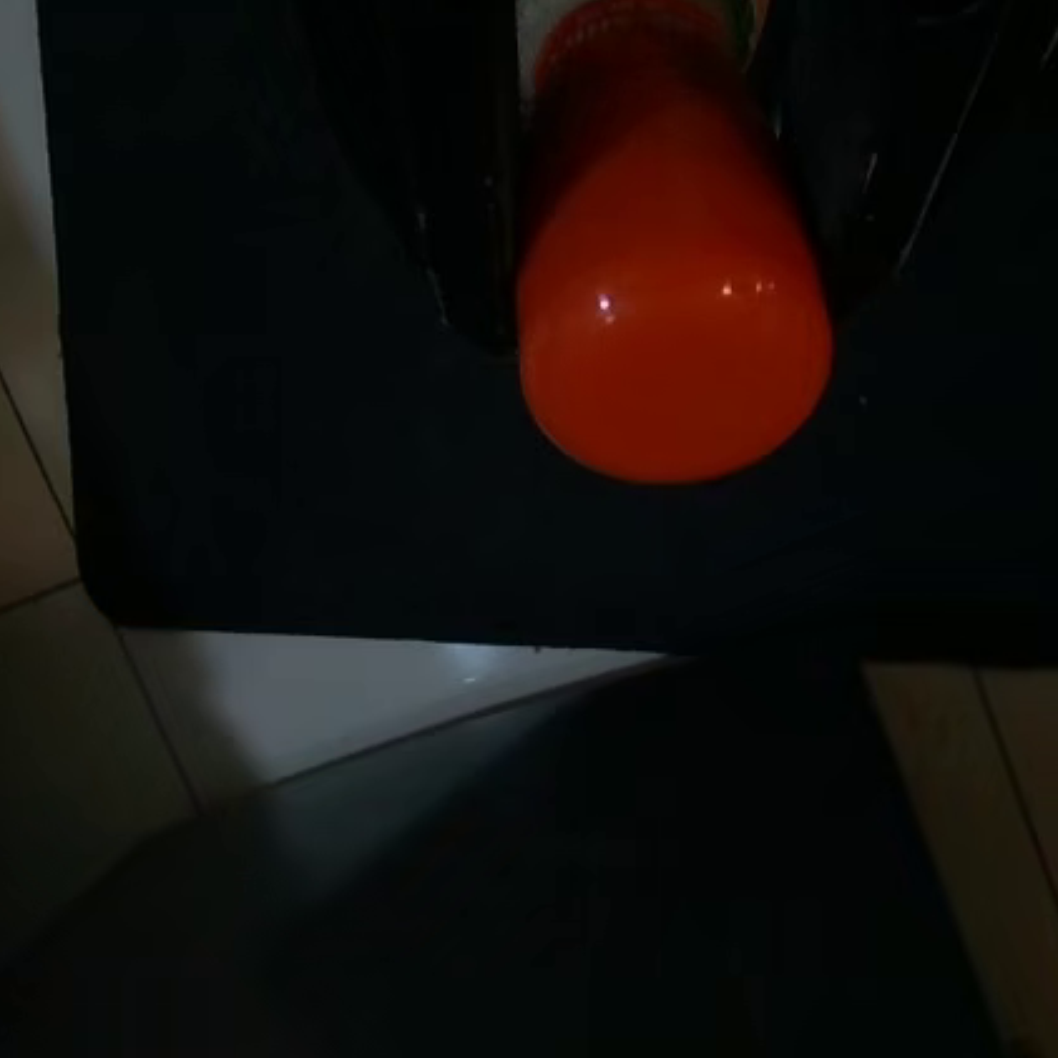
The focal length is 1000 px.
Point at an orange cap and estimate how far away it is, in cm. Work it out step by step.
Position in the image: (669, 297)
Edge pixels: (526, 255), (810, 255)
Size in pixels = 810 − 526 = 284 px
True size ≈ 2.2 cm
Distance = focal length × true size ÷ size in pixels = 1000 × 2.2 ÷ 284 = 7.7 cm
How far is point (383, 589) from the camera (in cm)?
71.9
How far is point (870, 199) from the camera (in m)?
0.072
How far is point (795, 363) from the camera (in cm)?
7.5
